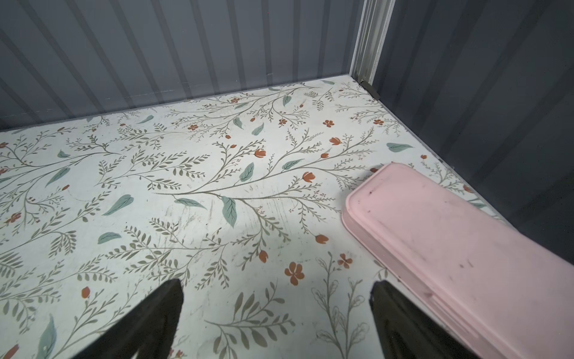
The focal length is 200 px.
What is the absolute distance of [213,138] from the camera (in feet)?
0.990

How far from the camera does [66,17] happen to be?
0.292m

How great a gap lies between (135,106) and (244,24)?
25.1 cm

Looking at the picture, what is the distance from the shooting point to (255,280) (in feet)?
0.573

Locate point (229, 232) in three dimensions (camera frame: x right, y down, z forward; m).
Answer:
(-0.049, 0.053, 0.205)

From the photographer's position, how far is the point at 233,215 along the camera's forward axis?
21.6 cm

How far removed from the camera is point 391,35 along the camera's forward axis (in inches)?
13.75

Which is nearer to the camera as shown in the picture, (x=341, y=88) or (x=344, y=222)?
(x=344, y=222)

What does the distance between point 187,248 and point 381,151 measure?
260 mm

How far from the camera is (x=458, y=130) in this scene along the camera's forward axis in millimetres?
267

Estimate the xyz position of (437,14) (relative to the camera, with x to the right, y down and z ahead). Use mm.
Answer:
(216, -203, 272)

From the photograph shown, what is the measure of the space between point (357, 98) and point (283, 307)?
343mm

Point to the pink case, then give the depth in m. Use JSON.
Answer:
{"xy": [450, 242], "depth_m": 0.160}

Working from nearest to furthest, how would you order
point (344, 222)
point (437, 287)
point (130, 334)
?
point (130, 334)
point (437, 287)
point (344, 222)

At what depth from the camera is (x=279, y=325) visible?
0.153 metres

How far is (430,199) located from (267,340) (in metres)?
0.180

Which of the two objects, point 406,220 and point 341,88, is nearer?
point 406,220

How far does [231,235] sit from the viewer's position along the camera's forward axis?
202mm
